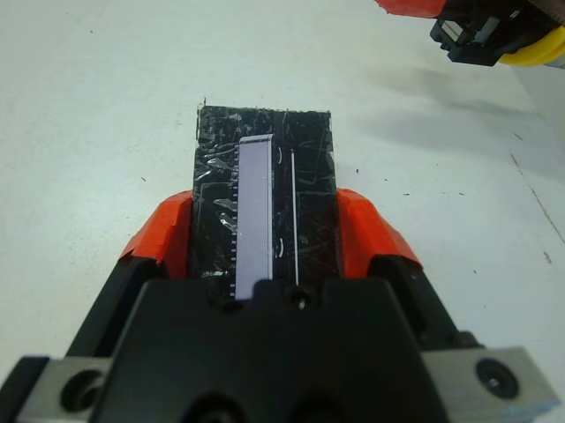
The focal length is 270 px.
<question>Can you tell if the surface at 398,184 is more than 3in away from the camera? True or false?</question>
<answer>true</answer>
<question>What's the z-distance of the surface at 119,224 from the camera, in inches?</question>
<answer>4.7in</answer>
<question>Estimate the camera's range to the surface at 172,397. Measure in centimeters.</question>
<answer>4.1cm</answer>
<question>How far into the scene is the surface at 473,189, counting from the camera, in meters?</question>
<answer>0.165m</answer>
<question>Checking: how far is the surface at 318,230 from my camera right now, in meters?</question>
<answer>0.107m</answer>
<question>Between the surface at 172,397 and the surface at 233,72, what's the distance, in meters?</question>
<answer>0.192m</answer>
